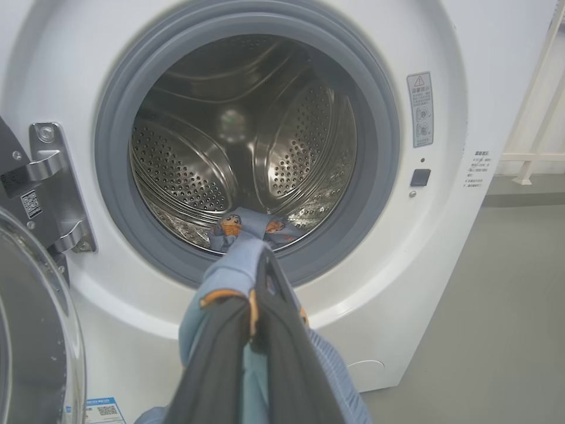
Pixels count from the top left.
The depth of the steel drum located at (239, 148) is 65.7 centimetres.
Looking at the spot at (529, 65) and the spot at (48, 238), the camera sits closer to the spot at (48, 238).
The vector from the spot at (115, 258) to the spot at (302, 268) has a length of 23.7 centimetres.
Of the two, the spot at (115, 258) and the spot at (302, 268), the farther is the spot at (302, 268).
Measured from the camera, the farther of the spot at (188, 112) and the spot at (475, 326) is the spot at (475, 326).
The scene depth at the spot at (424, 108) is 32.5 centimetres.
